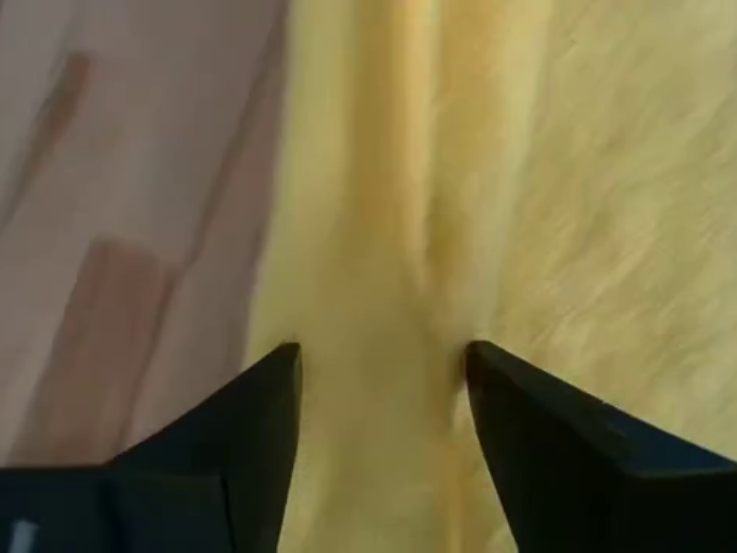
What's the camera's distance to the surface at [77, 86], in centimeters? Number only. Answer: 18.4
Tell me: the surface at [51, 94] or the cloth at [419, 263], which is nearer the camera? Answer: cloth at [419, 263]
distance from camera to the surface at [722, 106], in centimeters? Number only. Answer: 13.6
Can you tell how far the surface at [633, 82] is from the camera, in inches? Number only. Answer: 5.6
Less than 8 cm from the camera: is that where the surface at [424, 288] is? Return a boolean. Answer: False
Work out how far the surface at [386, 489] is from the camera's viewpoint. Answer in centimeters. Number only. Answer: 13.7
